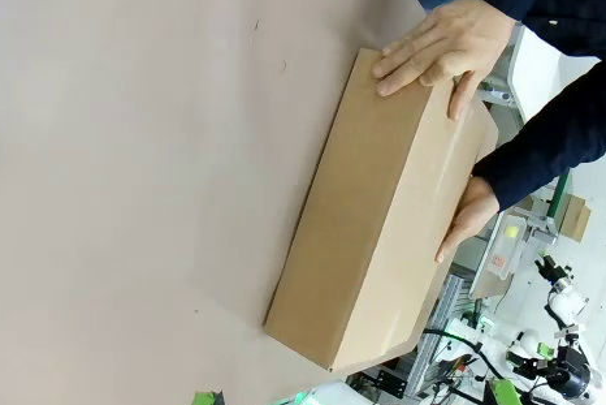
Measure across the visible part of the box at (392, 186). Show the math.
Real size ≈ 32.0 cm
Edges: (325, 368), (430, 87)
Size in the image = √((430 − 325)² + (368 − 87)²) = 300 px
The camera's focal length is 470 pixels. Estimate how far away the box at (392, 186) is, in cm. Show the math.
Distance from the camera = focal length × real size / size in the image = 470 × 32.0 / 300 = 50.1 cm
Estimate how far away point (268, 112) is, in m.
0.431
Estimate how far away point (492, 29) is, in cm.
41.9
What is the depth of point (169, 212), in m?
0.382
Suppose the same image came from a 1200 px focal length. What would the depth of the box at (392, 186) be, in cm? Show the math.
Distance from the camera = focal length × real size / size in the image = 1200 × 32.0 / 300 = 128.0 cm
